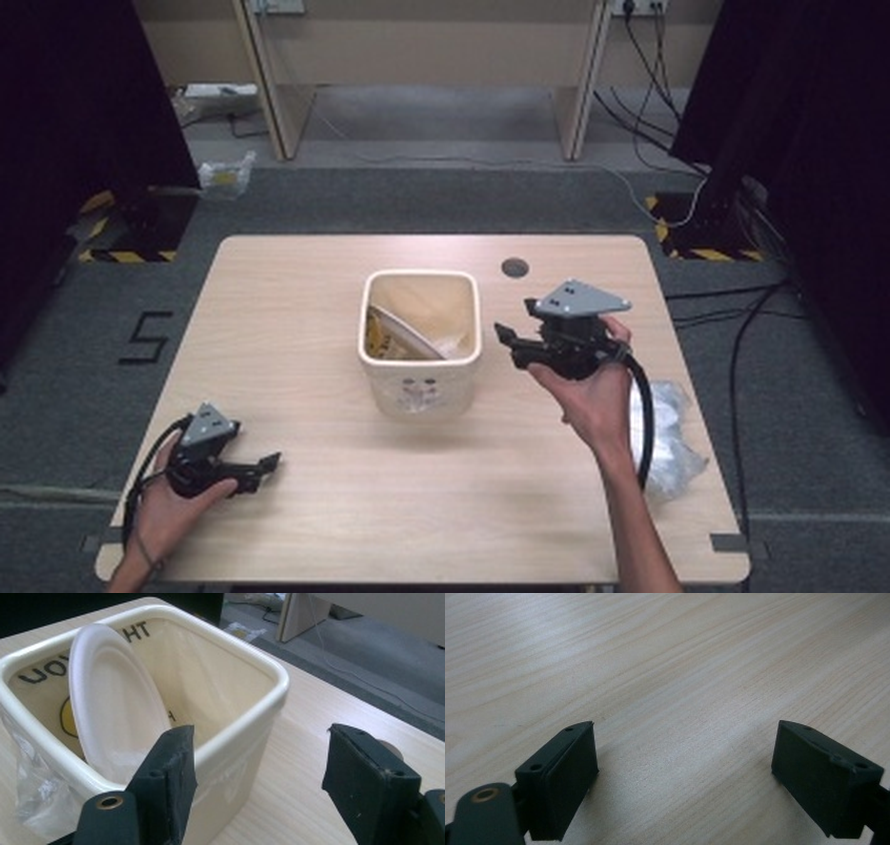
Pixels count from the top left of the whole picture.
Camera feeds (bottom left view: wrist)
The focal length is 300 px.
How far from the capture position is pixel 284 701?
211 mm

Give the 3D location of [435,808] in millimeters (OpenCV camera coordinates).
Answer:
(45, 19, 60)

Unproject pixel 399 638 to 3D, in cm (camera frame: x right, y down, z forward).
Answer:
(126.5, -57.8, 208.5)

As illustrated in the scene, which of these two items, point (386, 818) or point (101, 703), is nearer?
point (386, 818)

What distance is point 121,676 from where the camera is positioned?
0.26 meters

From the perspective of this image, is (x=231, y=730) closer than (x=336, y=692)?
Yes

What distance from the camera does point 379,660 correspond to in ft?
6.02

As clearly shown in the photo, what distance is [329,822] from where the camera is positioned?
0.964 feet

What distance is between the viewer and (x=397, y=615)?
138.0cm

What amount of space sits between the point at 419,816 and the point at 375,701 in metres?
1.66

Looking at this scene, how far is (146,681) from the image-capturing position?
11.28 inches

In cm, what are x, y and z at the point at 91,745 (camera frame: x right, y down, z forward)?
(-6.8, 1.4, 15.6)

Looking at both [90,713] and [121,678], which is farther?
[121,678]

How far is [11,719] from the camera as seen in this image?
0.578ft

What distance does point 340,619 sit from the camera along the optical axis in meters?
2.20

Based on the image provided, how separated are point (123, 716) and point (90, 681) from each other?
0.07m

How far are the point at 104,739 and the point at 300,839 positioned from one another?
20.4 centimetres

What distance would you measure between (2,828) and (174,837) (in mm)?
274

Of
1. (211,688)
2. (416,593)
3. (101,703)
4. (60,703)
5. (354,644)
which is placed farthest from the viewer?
(354,644)

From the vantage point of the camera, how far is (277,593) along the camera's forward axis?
7.254 ft

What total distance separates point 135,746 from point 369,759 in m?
0.21

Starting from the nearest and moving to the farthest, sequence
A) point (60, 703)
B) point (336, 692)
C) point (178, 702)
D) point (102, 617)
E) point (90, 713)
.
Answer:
point (90, 713) → point (60, 703) → point (178, 702) → point (336, 692) → point (102, 617)

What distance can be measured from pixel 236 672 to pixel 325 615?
2.11 m
